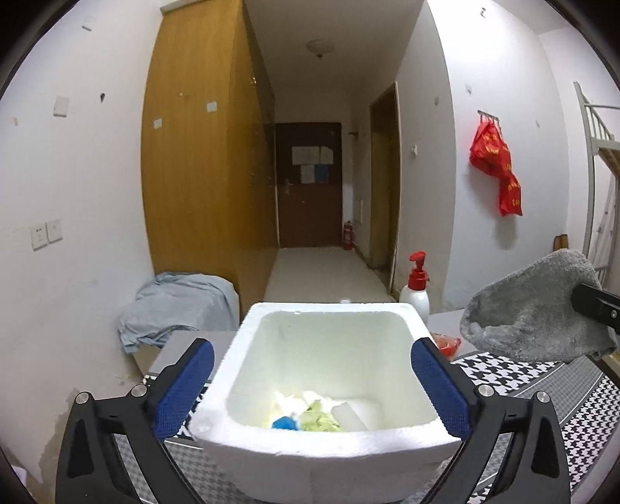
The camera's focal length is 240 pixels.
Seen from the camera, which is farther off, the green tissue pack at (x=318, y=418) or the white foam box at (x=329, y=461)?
The green tissue pack.
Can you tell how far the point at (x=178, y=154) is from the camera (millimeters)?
1079 mm.
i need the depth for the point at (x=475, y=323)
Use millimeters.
146 mm.
